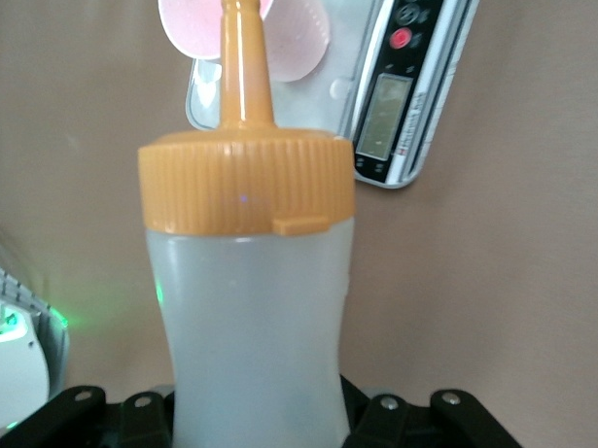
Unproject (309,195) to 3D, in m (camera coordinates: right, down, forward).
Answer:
(0.002, -0.005, 0.072)

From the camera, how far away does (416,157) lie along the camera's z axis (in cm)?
24.5

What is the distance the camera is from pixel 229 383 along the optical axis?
0.08m

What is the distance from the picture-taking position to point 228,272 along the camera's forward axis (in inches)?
2.83

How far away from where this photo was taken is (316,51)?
0.24m

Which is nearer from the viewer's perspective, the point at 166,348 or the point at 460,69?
the point at 460,69

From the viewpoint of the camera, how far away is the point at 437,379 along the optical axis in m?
0.27

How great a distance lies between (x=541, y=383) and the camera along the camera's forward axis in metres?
0.23

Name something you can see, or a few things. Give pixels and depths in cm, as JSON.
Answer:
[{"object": "pink cup", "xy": [294, 43], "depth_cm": 21.9}, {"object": "sauce bottle", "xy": [253, 315], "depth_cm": 7.4}]

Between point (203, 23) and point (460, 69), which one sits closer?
point (203, 23)

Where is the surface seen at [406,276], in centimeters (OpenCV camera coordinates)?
(7.9, 3.8, 27.2)

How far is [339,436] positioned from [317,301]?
0.377 ft

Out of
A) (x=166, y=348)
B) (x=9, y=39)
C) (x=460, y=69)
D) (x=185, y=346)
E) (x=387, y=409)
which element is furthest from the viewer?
(x=9, y=39)

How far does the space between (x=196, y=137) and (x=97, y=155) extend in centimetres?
42.7

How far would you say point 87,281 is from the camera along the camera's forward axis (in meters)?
0.47

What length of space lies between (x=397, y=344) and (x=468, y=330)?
0.171ft

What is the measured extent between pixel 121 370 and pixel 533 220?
0.45 metres

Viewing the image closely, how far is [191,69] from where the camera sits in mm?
358
